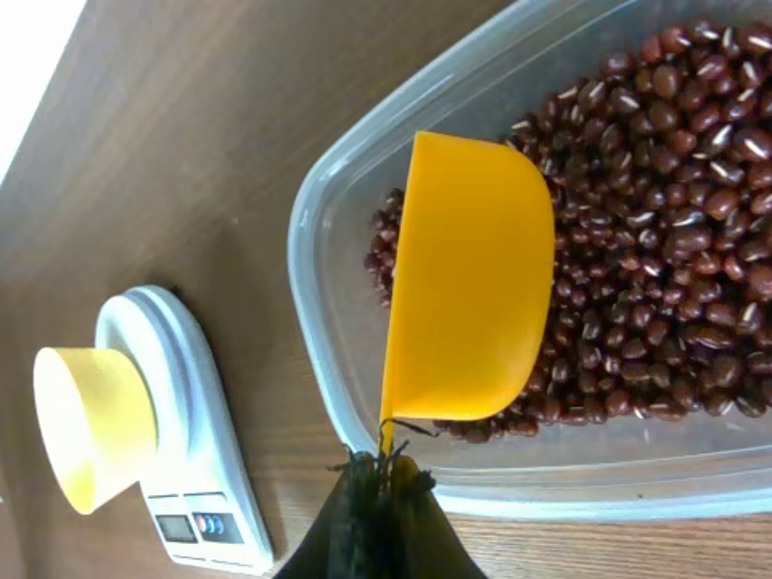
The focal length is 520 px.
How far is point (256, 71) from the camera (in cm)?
30.3
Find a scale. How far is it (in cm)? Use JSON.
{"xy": [193, 481], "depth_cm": 37.5}
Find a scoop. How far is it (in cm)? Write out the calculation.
Position in the image: (476, 224)
Edges: (458, 418), (488, 143)
Apparent size = sqrt((488 - 458)**2 + (418 - 143)**2) = 277 px
True size ~ 6.2 cm
Distance from the camera = focal length * true size / apparent size = 520 * 6.2 / 277 = 11.6 cm
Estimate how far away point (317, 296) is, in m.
0.181
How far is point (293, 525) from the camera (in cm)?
33.8
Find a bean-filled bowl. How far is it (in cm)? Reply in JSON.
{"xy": [719, 427], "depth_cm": 12.5}
